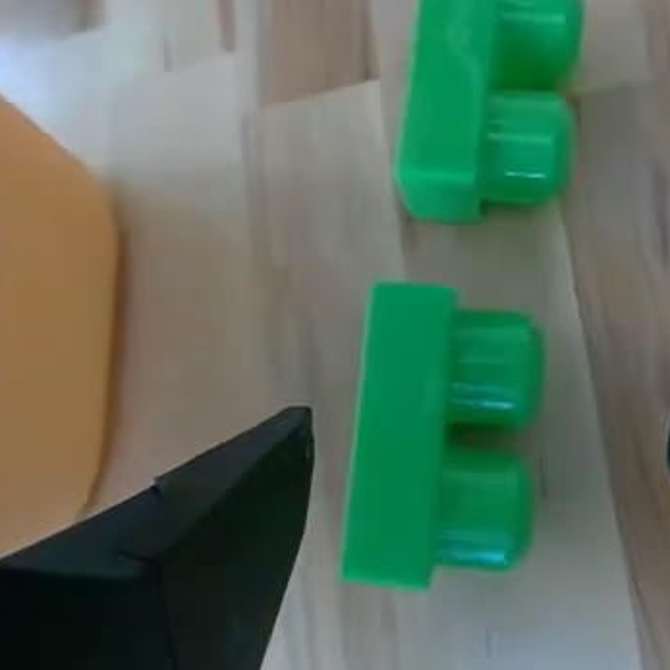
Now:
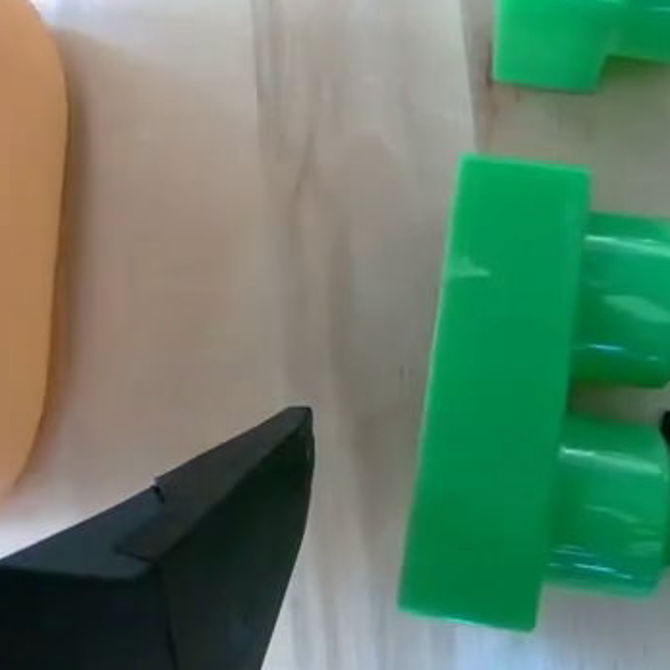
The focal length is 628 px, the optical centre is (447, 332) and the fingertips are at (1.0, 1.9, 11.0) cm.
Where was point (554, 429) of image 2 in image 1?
[437, 460]
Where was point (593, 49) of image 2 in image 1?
[465, 202]
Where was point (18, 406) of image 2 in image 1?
[82, 446]
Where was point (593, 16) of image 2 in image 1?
[455, 189]
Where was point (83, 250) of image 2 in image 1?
[130, 334]
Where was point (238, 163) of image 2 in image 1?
[236, 273]
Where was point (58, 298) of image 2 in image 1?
[114, 368]
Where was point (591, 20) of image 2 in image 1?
[453, 191]
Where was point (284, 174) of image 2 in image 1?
[270, 281]
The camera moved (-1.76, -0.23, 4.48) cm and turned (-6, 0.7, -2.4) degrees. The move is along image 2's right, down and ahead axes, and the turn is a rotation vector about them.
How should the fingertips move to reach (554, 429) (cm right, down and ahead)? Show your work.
In image 1: (437, 460)
Lens distortion: small
Without the rotation = (437, 460) rotated by (6, -0.7, 2.4) degrees = (426, 392)
Disparity in x = 426 - 554 = -128 px
Pixels from centre = 426 - 447 = -21 px
Depth = (focal length · move right - pixels from centre · move ahead) / disparity = (628 · (-1.76) - (-21) · 4.48) / (-128) = (-1105.28 - (-94.08)) / (-128) = -1011.2 / (-128) = 7.9 cm
Right of the camera = (x - centre x) · depth / focal length = (554 - 447) · 7.9 / 628 = 1.3 cm
Down from the camera = (y - centre y) · depth / focal length = (429 - 332) · 7.9 / 628 = 1.2 cm
From the fingertips = (right, down, depth) - fingertips = (1.3, 1.2, 7.9) - (1.0, 1.9, 11.0) = (0.3, -0.7, -3.1) cm
Between the fingers? maybe
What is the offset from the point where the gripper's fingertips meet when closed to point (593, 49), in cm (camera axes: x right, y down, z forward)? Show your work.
In image 1: (465, 202)
Lens distortion: small
Without the rotation = (465, 202) rotated by (6, -0.7, 2.4) degrees = (465, 132)
Disparity in x = 465 - 593 = -128 px
Pixels from centre = 465 - 447 = 18 px
Depth = (focal length · move right - pixels from centre · move ahead) / disparity = (628 · (-1.76) - 18 · 4.48) / (-128) = (-1105.28 - 80.64) / (-128) = -1185.92 / (-128) = 9.3 cm
Right of the camera = (x - centre x) · depth / focal length = (593 - 447) · 9.3 / 628 = 2.2 cm
Down from the camera = (y - centre y) · depth / focal length = (49 - 332) · 9.3 / 628 = -4.2 cm
From the fingertips = (right, down, depth) - fingertips = (2.2, -4.2, 9.3) - (1.0, 1.9, 11.0) = (1.2, -6.1, -1.7) cm
Between the fingers? no
